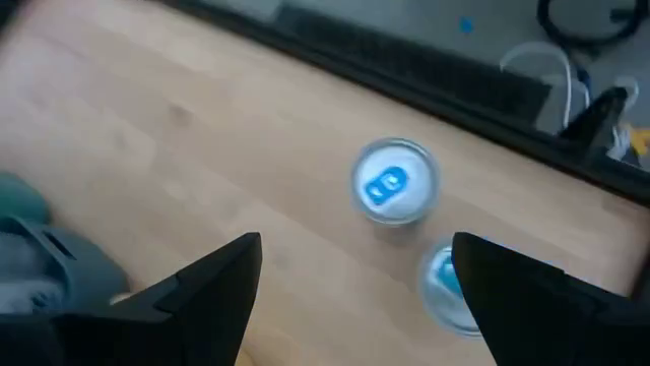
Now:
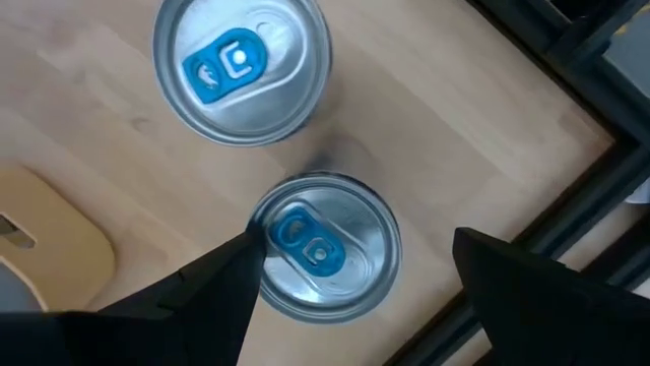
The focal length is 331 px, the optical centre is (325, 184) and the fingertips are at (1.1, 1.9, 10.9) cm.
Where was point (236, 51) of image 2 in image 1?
[391, 177]
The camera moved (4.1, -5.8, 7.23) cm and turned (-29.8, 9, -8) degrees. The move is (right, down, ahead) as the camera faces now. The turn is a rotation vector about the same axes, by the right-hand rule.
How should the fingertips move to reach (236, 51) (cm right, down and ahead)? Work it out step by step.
Match in image 1: (391, 177)
Lens distortion: small
With the camera's turn undone = (391, 177) rotated by (29.8, -9, 8) degrees = (357, -5)
Shift in x = 357 − 236 = 121 px
Pixels from centre = 357 − 325 = 32 px
Depth = (focal length × move right − pixels from centre × move ahead) ÷ shift = (331 × 4.1 − 32 × 7.23) ÷ 121 = (1357.1 − 231.36) ÷ 121 = 1125.74 ÷ 121 = 9.3 cm
Right of the camera = (x − centre x) × depth ÷ focal length = (236 − 325) × 9.3 ÷ 331 = -2.5 cm
Down from the camera = (y − centre y) × depth ÷ focal length = (51 − 184) × 9.3 ÷ 331 = -3.7 cm
From the fingertips = (right, down, depth) − fingertips = (-2.5, -3.7, 9.3) − (1.1, 1.9, 10.9) = (-3.6, -5.6, -1.6) cm
Between the fingers? no
